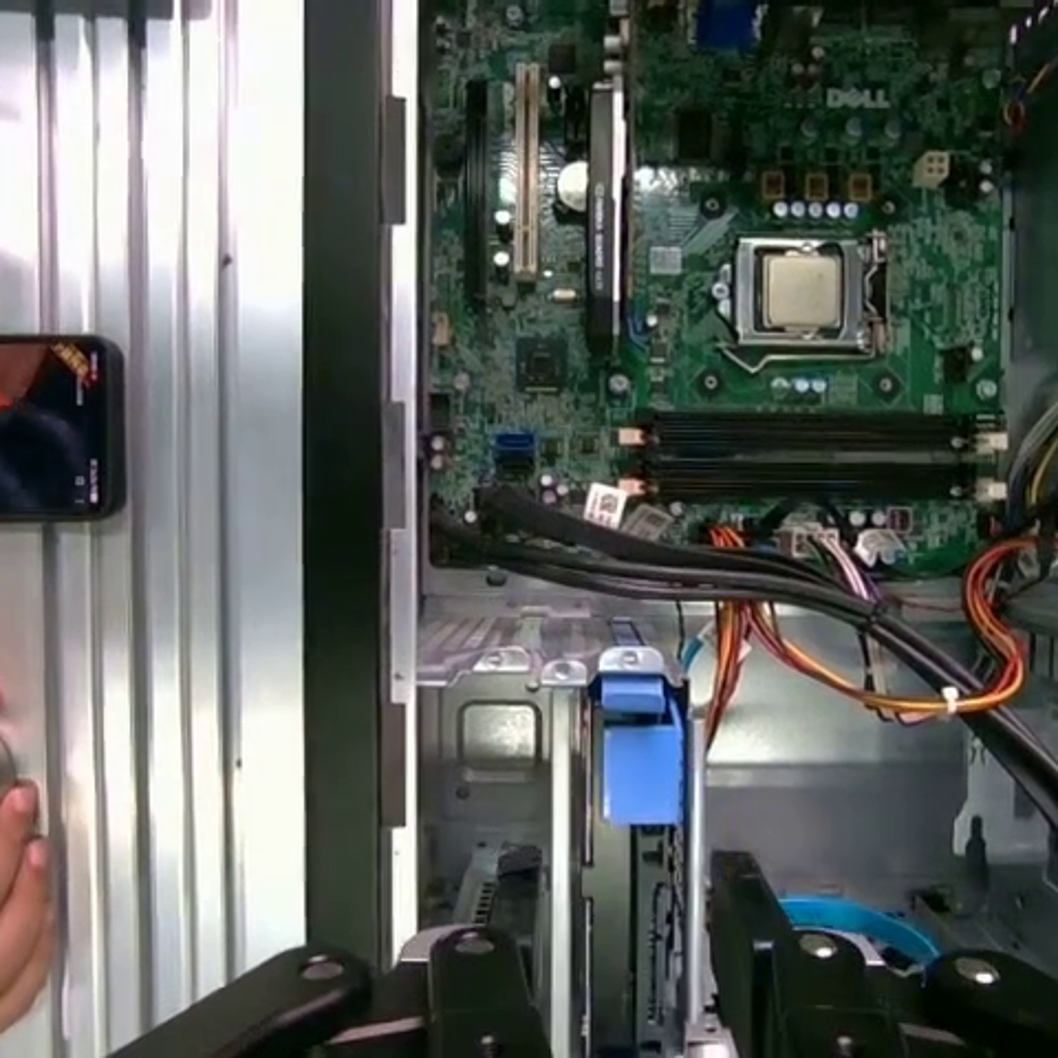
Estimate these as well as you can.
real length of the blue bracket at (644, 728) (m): 0.040
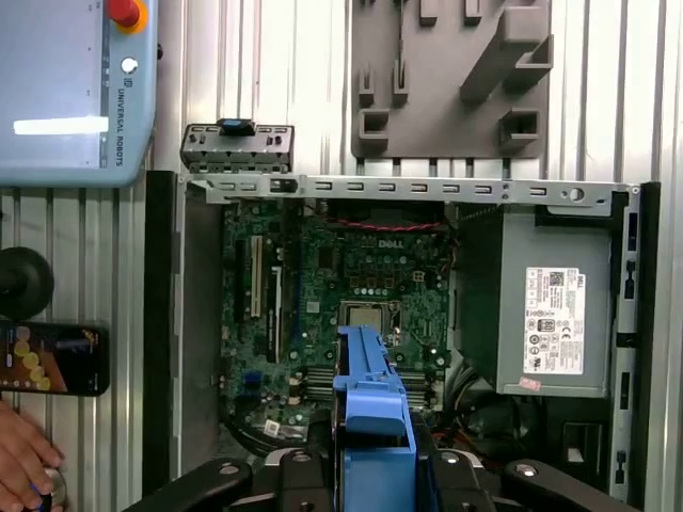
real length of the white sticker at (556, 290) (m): 0.077
